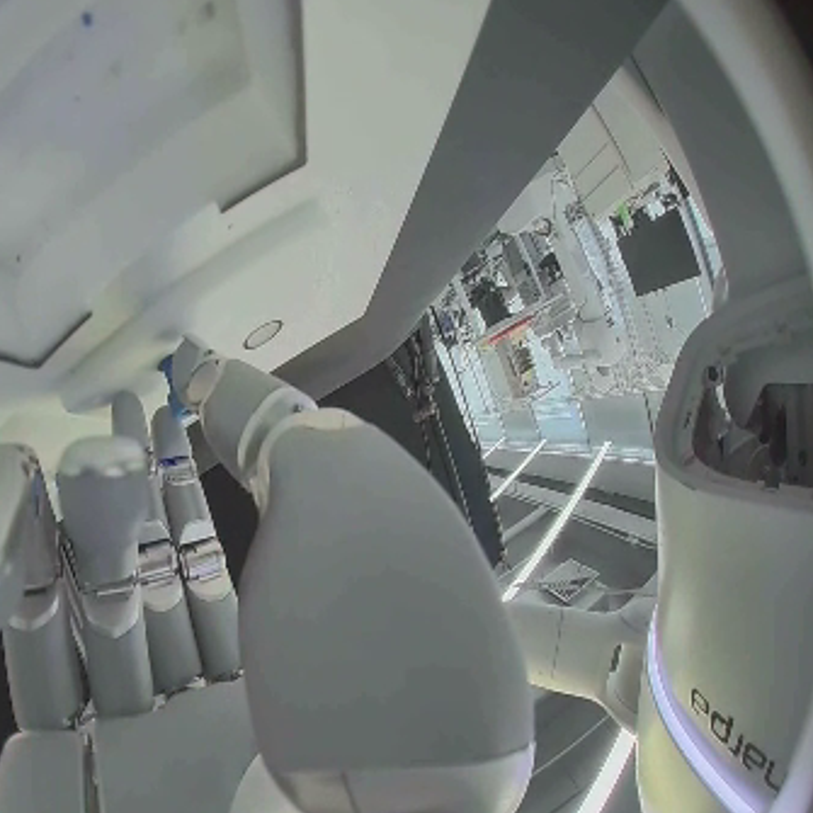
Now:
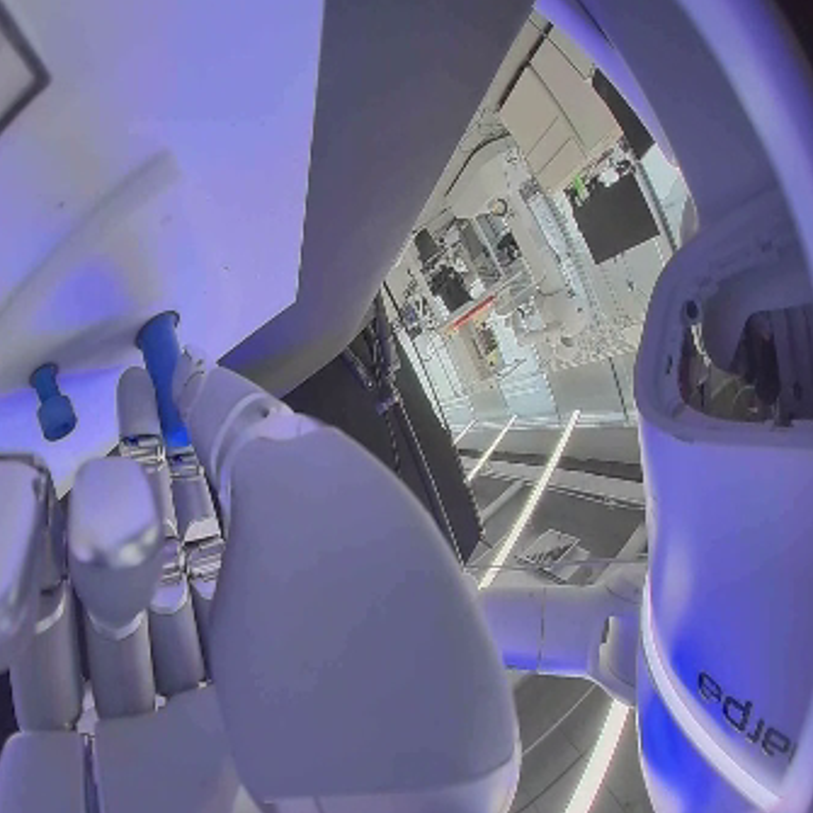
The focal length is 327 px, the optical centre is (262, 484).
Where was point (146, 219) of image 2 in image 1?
[281, 244]
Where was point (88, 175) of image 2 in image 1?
[254, 205]
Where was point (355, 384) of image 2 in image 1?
[395, 391]
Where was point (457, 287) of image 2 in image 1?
[496, 302]
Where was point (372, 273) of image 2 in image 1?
[430, 290]
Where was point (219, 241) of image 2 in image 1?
[324, 265]
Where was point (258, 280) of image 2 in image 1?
[340, 296]
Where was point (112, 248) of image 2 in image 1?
[251, 263]
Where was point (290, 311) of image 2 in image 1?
[356, 323]
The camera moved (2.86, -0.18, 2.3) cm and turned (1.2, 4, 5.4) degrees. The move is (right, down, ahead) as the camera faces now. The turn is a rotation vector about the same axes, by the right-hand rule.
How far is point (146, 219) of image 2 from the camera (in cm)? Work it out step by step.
In image 1: (281, 244)
Lens distortion: too large to triangulate
Depth ≈ 8.5 cm
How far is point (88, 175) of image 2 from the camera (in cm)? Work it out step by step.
In image 1: (254, 205)
Lens distortion: too large to triangulate
Depth ≈ 5.9 cm
